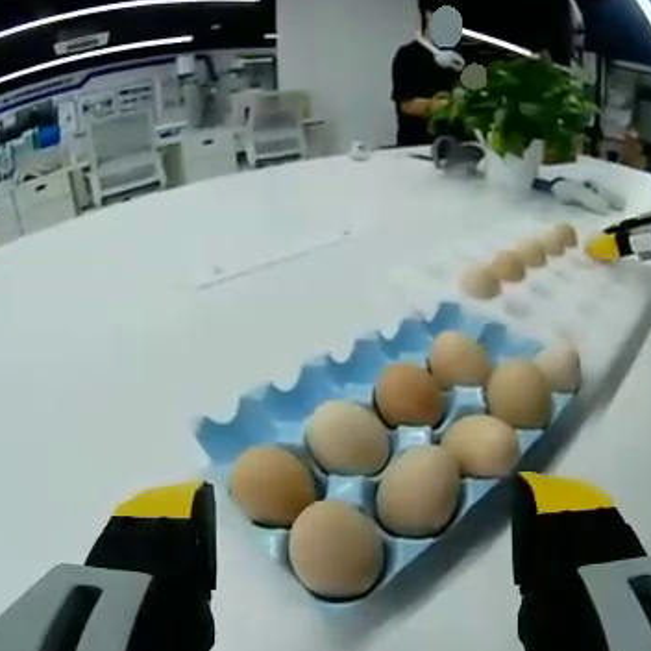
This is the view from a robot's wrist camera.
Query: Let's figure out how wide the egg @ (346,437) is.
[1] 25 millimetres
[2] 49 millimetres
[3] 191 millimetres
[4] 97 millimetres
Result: [2]
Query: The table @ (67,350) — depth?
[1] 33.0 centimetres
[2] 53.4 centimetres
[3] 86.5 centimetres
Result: [1]
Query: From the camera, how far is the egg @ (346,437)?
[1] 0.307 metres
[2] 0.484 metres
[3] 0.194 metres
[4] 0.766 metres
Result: [3]
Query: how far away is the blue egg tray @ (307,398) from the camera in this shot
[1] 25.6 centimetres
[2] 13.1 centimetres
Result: [1]
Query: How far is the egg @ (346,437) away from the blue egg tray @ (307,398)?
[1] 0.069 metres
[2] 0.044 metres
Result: [1]
